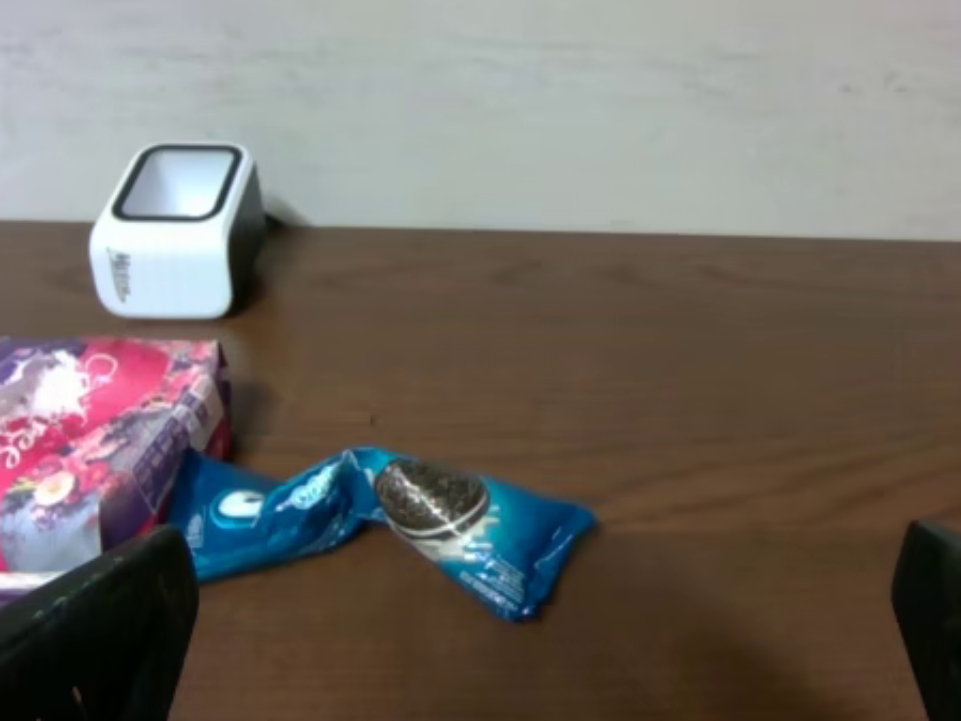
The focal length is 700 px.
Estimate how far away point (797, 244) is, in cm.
58.6
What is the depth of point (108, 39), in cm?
51.8
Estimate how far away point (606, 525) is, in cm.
31.5
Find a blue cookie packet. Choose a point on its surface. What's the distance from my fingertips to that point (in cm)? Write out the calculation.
Where the fingertips would meet: at (533, 592), depth ≈ 9.5 cm
Blue cookie packet: at (495, 533), depth ≈ 27.0 cm
Forward = object depth - fingertip depth = 27.0 - 9.5 = 17.5 cm
Right of the fingertips ≈ -1.5 cm
Down from the fingertips ≈ 4.2 cm
Straight-line distance = √(forward² + right² + down²) = √(17.5² + (-1.5)² + 4.2²) = 18.1 cm
